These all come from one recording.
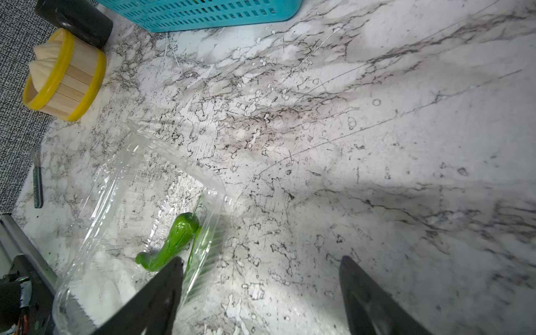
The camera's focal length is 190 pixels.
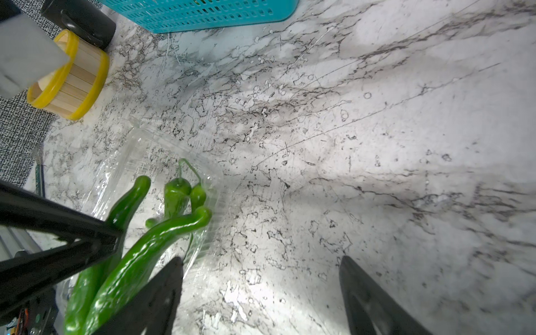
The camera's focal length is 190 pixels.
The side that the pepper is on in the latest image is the left.
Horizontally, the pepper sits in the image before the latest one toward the left.
